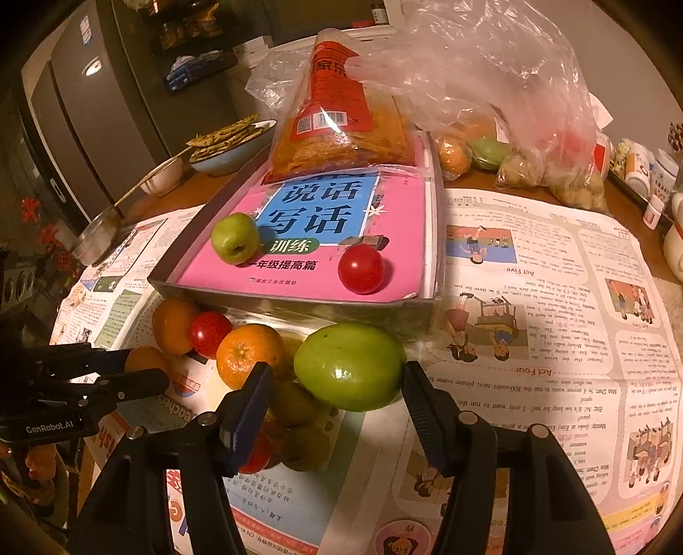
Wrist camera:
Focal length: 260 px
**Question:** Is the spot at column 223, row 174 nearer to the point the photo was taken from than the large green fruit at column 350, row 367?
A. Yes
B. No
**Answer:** B

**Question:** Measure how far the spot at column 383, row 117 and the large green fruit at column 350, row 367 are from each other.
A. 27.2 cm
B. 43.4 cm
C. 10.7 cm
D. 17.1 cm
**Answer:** A

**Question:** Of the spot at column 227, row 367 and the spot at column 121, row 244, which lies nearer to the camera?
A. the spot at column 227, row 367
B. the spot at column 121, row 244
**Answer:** A

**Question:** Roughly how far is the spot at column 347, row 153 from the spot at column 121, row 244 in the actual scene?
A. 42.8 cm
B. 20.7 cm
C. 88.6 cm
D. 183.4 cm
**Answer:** A

